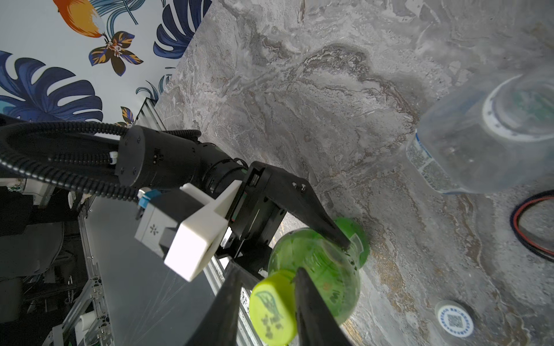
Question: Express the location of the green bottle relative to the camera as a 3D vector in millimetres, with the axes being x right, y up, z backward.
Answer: (25, -53, -139)

